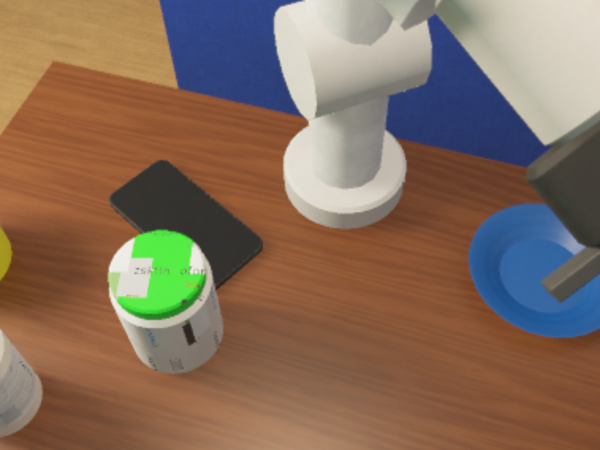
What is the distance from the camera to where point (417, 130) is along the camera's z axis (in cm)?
118.4

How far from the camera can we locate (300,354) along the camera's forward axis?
656mm

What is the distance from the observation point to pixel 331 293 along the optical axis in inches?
27.13

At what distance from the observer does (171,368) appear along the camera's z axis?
2.074 ft

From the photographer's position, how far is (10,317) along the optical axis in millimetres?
682

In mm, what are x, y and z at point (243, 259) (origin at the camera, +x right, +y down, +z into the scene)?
(-54, 32, 703)

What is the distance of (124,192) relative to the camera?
749 mm

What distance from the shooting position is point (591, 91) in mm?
226

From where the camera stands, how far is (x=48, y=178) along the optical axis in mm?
771

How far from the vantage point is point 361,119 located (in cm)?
63.3
